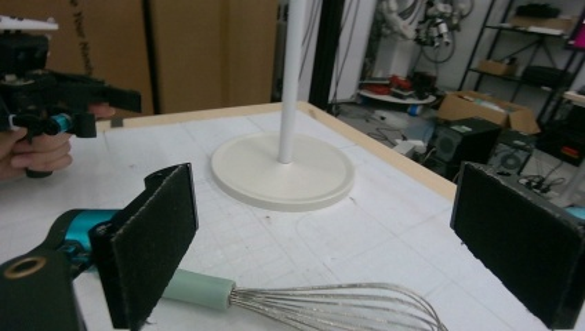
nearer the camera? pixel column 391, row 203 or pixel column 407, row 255 pixel column 407, row 255
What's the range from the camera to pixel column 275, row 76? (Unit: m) 2.35 metres
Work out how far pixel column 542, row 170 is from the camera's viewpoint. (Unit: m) 2.00 metres
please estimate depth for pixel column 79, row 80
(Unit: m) 0.33 metres
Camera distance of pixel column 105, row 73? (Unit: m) 1.61 metres
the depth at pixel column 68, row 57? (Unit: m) 1.50 metres
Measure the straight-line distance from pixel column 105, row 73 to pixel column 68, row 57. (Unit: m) 0.17 metres
